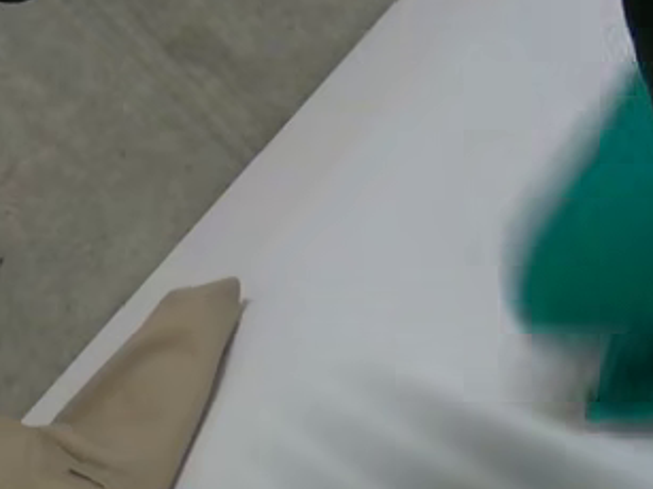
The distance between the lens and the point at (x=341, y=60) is 0.769 meters.
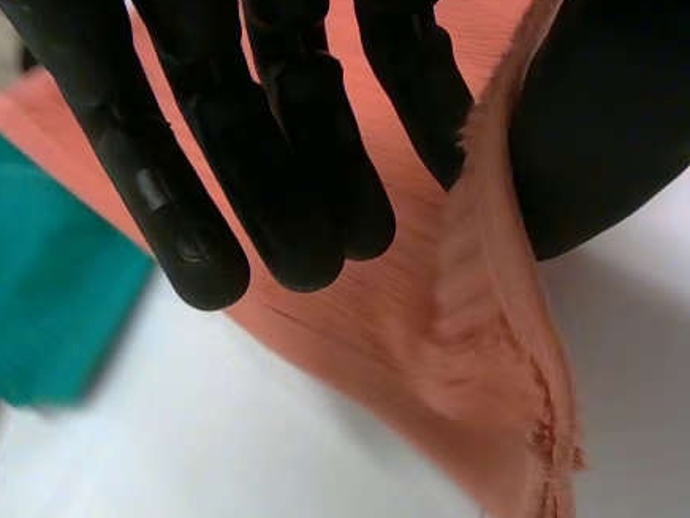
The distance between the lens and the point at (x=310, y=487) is 0.212 meters.
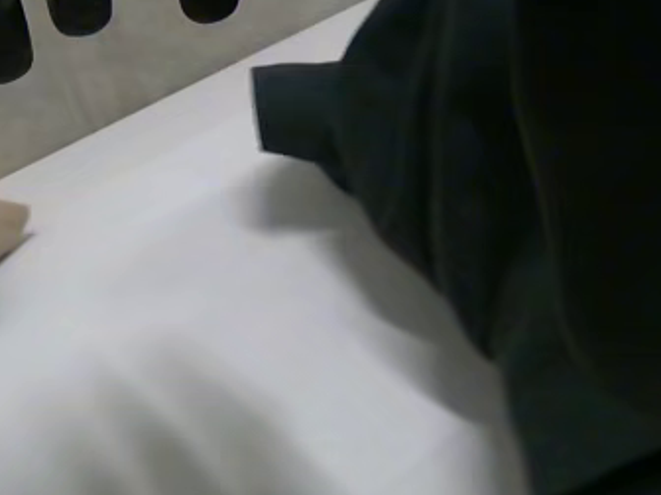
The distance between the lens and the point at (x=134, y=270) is 0.364 meters.
